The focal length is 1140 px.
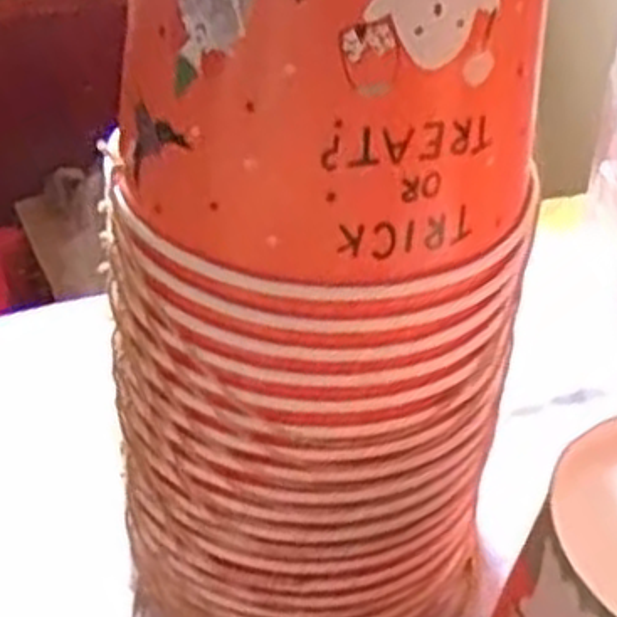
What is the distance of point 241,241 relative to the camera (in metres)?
0.382

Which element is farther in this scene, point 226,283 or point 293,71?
point 226,283

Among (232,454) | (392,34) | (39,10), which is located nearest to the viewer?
(392,34)

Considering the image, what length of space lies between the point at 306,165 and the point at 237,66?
3.7 centimetres

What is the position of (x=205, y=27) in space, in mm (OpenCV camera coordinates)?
(-32, -86, 354)

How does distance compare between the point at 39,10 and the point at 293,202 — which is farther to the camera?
the point at 39,10

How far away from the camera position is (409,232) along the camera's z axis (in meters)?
0.383

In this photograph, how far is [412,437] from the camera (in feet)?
1.444

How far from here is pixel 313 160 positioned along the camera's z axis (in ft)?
1.188

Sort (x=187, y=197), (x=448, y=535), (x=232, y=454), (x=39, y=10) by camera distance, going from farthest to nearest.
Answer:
(x=39, y=10)
(x=448, y=535)
(x=232, y=454)
(x=187, y=197)

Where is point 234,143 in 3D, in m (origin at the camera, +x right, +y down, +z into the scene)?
(-0.024, -0.052, 0.365)

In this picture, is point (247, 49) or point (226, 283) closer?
point (247, 49)

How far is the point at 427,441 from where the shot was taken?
44.6 cm

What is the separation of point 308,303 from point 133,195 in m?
0.076

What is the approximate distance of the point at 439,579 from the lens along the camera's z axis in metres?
0.501

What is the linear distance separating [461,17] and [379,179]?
5.6 cm

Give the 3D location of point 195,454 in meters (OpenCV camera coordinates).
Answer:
(-0.045, 0.058, 0.449)

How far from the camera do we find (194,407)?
436 millimetres

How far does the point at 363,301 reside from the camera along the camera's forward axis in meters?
0.393

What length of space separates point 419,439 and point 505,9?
0.551ft

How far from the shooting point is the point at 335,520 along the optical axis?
1.480 ft

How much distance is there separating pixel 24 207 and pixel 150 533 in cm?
75.7

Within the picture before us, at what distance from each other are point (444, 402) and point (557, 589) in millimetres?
90
